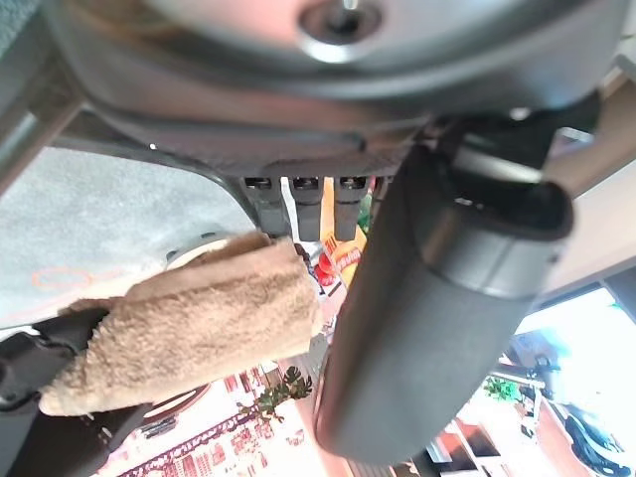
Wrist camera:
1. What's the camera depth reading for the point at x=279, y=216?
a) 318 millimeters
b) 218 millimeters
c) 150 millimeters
c
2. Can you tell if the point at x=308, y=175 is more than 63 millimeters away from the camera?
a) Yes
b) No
a
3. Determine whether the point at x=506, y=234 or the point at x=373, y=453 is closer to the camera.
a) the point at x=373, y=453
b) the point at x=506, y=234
b
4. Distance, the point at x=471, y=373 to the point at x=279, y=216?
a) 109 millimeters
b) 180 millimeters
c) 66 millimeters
a
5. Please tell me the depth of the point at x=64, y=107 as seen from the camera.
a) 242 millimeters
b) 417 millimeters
a
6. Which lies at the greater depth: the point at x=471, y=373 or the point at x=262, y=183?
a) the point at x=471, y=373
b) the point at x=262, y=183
b
